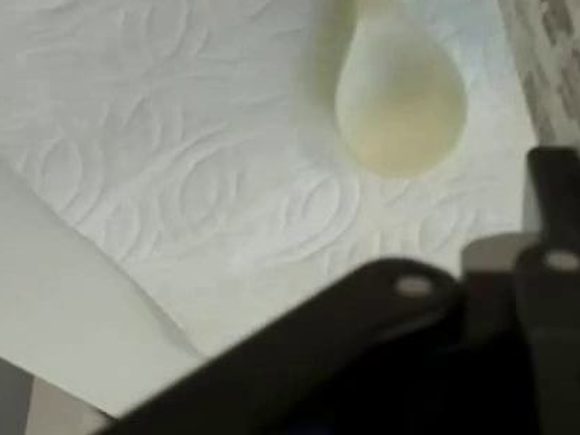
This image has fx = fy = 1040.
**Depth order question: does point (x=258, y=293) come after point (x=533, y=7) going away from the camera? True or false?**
True.

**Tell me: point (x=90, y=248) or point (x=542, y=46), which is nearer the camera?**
Point (x=542, y=46).

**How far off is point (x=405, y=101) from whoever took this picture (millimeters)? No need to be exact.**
272mm.

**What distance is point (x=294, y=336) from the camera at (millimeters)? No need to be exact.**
112mm.

